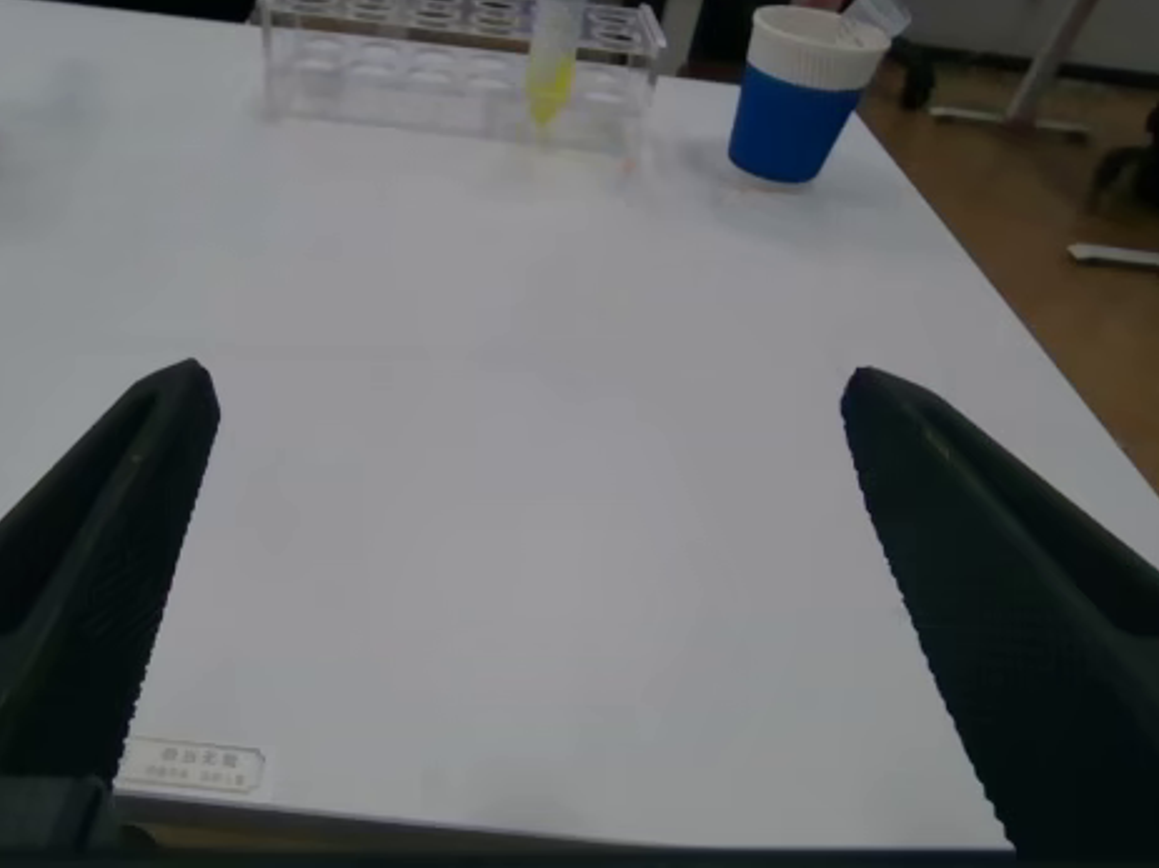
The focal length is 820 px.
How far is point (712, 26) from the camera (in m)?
2.929
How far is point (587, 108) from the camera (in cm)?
51.6
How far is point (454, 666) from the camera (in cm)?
24.9
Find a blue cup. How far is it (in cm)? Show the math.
Location: (817, 53)
Edges: (743, 85), (853, 106)
Apparent size = sqrt((853 - 743)^2 + (106 - 85)^2) = 112 px
True size: about 6.3 cm
Depth = focal length * true size / apparent size = 820 * 6.3 / 112 = 46.1 cm
